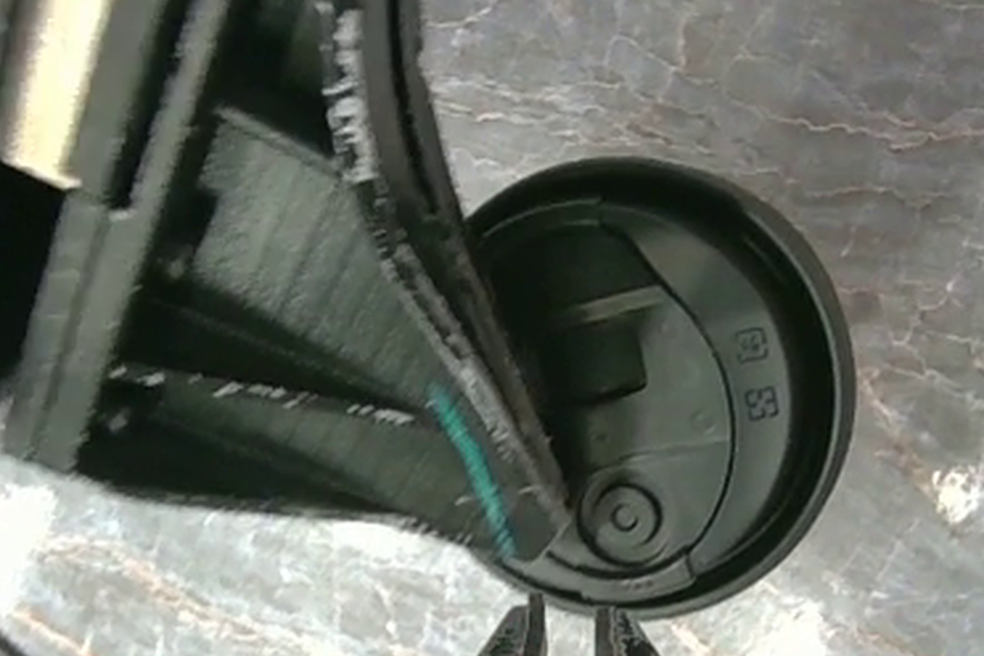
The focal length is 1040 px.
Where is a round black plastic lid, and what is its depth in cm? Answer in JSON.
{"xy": [673, 313], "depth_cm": 17.8}
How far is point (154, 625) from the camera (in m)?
0.355
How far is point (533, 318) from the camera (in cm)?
18.6
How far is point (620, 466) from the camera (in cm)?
18.8
